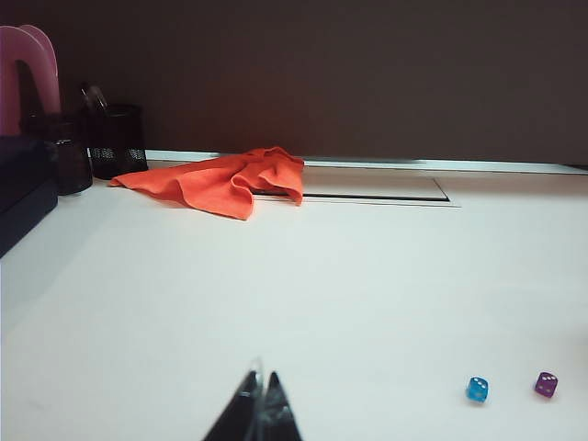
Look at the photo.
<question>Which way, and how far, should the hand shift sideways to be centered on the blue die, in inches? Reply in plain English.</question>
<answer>5.1 inches to the right, roughly.</answer>
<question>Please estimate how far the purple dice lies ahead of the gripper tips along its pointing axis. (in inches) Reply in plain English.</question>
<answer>Around 5.5 inches to go.</answer>
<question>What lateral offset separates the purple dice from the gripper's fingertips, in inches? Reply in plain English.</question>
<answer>7.1 inches to the right.</answer>
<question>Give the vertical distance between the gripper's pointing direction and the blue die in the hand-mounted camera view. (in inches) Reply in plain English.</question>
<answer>The blue die is 6.5 inches down.</answer>
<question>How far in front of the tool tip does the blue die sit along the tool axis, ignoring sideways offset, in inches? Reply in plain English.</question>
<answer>5.3 inches in the pointing direction.</answer>
